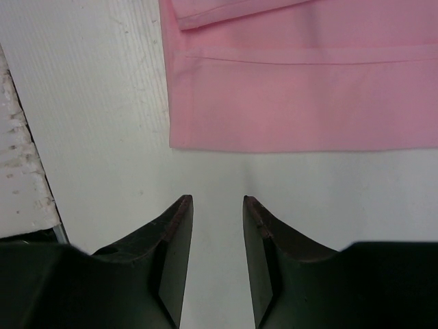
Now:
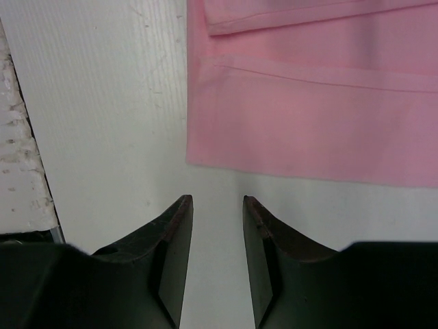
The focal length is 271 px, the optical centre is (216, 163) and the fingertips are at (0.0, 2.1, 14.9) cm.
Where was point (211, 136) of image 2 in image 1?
[192, 123]
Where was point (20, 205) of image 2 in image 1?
[24, 206]
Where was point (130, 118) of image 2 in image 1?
[118, 116]
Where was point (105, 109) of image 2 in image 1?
[95, 110]
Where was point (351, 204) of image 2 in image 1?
[328, 176]
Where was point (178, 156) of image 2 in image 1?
[164, 145]
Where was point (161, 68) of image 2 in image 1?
[142, 67]
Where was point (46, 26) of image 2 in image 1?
[39, 41]
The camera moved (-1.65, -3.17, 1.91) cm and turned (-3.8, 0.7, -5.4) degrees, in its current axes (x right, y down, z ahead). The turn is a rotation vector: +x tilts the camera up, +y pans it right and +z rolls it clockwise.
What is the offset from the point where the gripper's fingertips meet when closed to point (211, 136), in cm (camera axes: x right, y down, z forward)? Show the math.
Same point in image 1: (192, 123)
Lens distortion: small
Without the rotation = (192, 123) rotated by (3.8, -0.7, 5.4) degrees = (193, 102)
Parallax in y = 102 - 136 = -34 px
Pixels from centre = 102 - 163 = -61 px
Depth = (focal length * move down - pixels from centre * move ahead) / parallax = (271 * (-3.17) - (-61) * 1.91) / (-34) = (-859.07 - (-116.51)) / (-34) = -742.56 / (-34) = 21.8 cm
Right of the camera = (x - centre x) * depth / focal length = (211 - 216) * 21.8 / 271 = -0.4 cm
Down from the camera = (y - centre y) * depth / focal length = (136 - 163) * 21.8 / 271 = -2.2 cm
Offset = (right, down, depth) - fingertips = (-0.4, -2.2, 21.8) - (0.0, 2.1, 14.9) = (-0.4, -4.3, 6.9) cm
Would the fingertips close on that exact spot? no
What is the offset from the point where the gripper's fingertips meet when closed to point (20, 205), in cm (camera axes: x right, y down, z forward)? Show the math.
Same point in image 1: (24, 206)
Lens distortion: small
Without the rotation = (24, 206) rotated by (3.8, -0.7, 5.4) degrees = (18, 170)
Parallax in y = 170 - 205 = -35 px
Pixels from centre = 170 - 163 = 7 px
Depth = (focal length * move down - pixels from centre * move ahead) / parallax = (271 * (-3.17) - 7 * 1.91) / (-35) = (-859.07 - 13.37) / (-35) = -872.44 / (-35) = 24.9 cm
Right of the camera: about -18.3 cm
Down from the camera: about 3.9 cm
Offset = (right, down, depth) - fingertips = (-18.3, 3.9, 24.9) - (0.0, 2.1, 14.9) = (-18.3, 1.8, 10.0) cm
Would the fingertips close on that exact spot? no
